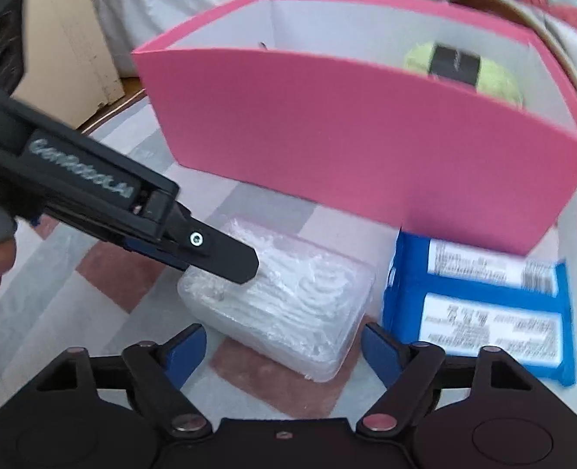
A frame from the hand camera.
the spot at (251, 213) range from camera ... 23 cm
the spot at (240, 369) depth (from camera) ... 16 cm
distant one of the spot at (365, 244), the spot at (29, 175) ... the spot at (365, 244)
the spot at (20, 282) depth (from camera) ... 20 cm
the spot at (20, 282) vs the spot at (524, 323) nearer ... the spot at (524, 323)
